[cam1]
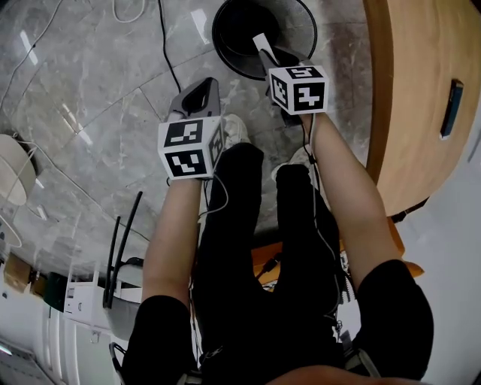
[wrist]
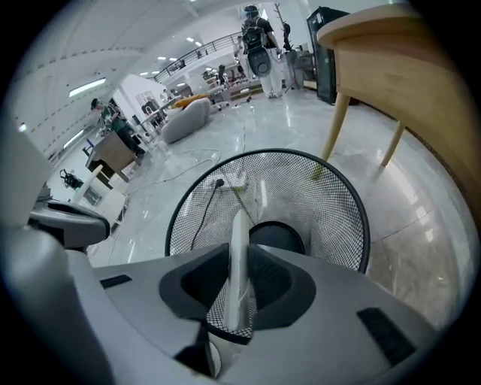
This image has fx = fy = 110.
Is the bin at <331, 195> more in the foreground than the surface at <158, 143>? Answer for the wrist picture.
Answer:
yep
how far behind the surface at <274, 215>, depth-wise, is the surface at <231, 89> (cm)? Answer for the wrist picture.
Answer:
~223.4cm
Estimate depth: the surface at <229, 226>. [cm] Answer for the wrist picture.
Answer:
~40.3cm
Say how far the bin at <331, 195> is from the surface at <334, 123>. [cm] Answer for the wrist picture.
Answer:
~24.1cm
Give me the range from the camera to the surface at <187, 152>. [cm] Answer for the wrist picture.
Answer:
~101.3cm
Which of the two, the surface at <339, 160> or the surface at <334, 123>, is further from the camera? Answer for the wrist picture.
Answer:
the surface at <339, 160>
